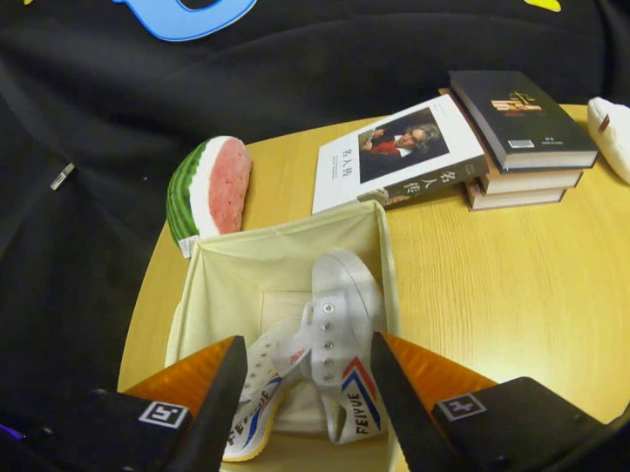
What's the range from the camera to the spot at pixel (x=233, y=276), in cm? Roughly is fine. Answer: 33 cm
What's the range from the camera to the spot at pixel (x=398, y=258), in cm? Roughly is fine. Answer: 39 cm
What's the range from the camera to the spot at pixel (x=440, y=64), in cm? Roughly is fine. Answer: 51 cm
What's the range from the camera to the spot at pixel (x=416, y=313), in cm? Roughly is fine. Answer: 34 cm
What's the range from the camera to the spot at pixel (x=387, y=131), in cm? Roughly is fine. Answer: 42 cm
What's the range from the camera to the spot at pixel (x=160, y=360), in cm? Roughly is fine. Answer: 44 cm
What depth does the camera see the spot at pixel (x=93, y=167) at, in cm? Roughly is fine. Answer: 70 cm
